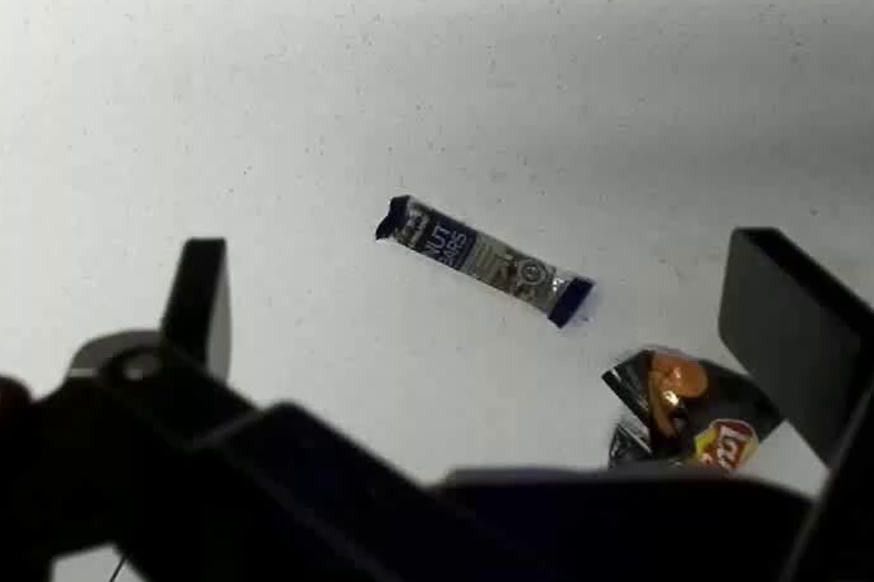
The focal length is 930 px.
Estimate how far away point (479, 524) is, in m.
0.080
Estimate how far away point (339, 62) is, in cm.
68.8
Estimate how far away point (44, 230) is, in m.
0.819
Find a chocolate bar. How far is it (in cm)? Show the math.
Pixel: (483, 260)
Edges: (385, 215), (581, 306)
Apparent size = √((581 - 385)² + (306 - 215)²) = 216 px
True size ≈ 16.6 cm
Distance from the camera = focal length · true size / apparent size = 930 · 16.6 / 216 = 71.5 cm
